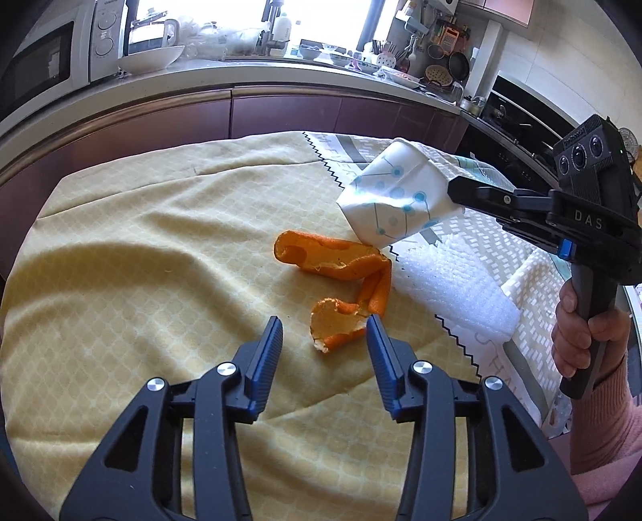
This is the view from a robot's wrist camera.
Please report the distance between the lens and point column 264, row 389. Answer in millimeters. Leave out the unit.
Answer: 80
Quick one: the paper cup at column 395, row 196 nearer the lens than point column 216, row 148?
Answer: yep
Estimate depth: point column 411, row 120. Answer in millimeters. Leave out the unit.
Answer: 912
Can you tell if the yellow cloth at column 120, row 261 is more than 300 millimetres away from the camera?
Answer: nope
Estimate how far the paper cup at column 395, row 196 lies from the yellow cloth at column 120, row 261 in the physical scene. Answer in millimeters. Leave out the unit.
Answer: 196
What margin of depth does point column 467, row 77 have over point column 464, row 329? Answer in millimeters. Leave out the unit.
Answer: 1091
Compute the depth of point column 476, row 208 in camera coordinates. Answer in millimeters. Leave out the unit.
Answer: 133
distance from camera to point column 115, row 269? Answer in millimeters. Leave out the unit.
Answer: 126
